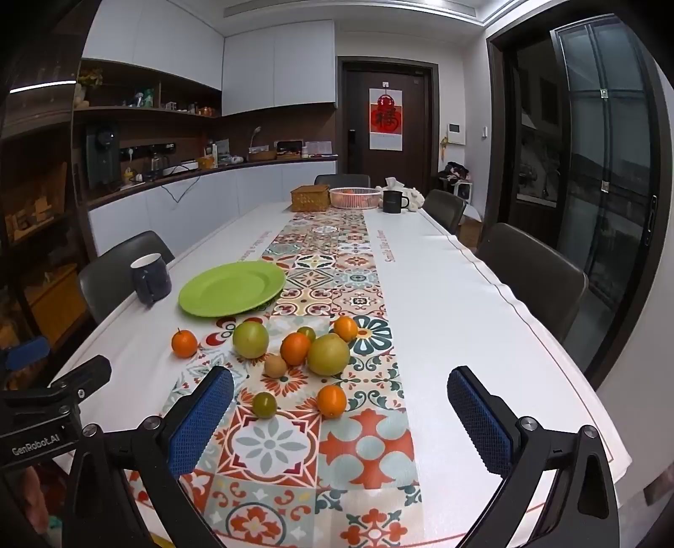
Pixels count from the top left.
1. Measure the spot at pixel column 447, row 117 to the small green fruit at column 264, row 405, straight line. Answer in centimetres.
Straight line: 270.9 centimetres.
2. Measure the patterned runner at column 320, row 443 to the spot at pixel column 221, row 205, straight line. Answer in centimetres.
Straight line: 197.9 centimetres.
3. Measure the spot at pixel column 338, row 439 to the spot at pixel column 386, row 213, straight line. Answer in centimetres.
Straight line: 101.7 centimetres.
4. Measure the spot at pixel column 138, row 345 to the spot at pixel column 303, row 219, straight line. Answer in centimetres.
Straight line: 77.9 centimetres.
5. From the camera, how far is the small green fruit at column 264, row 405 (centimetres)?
About 24.0 centimetres from the camera.
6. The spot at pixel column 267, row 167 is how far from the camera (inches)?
Somewhere near 78.7 inches.
